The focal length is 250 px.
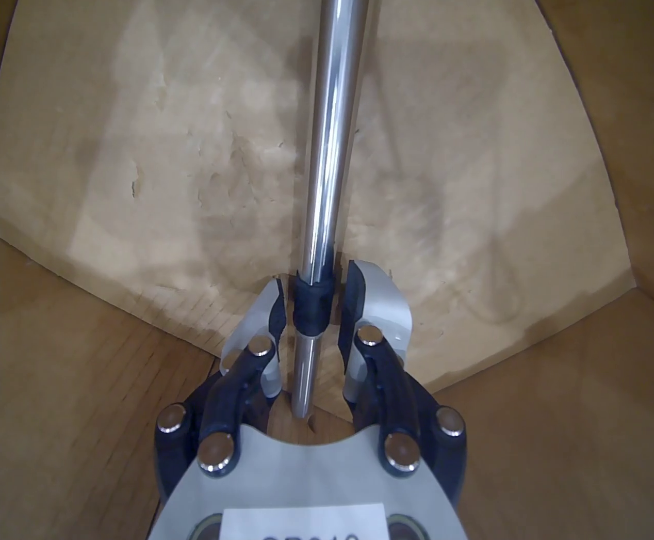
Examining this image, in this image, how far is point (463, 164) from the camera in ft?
0.395

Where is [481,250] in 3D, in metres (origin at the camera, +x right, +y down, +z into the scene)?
(0.090, -0.010, 0.145)

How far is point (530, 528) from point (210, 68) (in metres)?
0.289

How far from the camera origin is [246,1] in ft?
0.292

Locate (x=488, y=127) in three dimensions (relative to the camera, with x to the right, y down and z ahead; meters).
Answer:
(0.074, -0.064, 0.111)

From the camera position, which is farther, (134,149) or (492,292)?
(492,292)

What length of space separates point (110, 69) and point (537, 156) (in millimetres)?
201

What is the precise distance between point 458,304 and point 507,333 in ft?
0.167

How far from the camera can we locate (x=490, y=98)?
0.105 meters

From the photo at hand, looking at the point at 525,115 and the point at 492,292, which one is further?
the point at 492,292

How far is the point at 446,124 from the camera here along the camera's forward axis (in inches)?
4.37

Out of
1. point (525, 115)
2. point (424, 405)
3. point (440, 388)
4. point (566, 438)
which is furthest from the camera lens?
point (440, 388)

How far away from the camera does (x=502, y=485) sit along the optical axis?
15.4 centimetres

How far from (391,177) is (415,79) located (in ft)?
0.137

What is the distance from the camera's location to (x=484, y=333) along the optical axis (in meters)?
0.181

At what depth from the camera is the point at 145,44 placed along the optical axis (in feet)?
0.313

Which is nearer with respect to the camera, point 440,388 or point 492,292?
point 492,292

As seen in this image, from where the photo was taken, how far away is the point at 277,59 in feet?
0.329

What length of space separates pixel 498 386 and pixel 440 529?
18.3 centimetres

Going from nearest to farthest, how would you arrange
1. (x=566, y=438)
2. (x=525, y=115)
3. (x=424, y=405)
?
1. (x=424, y=405)
2. (x=525, y=115)
3. (x=566, y=438)

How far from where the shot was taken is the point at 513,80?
0.331 ft

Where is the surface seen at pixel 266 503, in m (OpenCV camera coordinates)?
(-0.013, 0.051, 0.053)

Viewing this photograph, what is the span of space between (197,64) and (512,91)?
5.36 inches
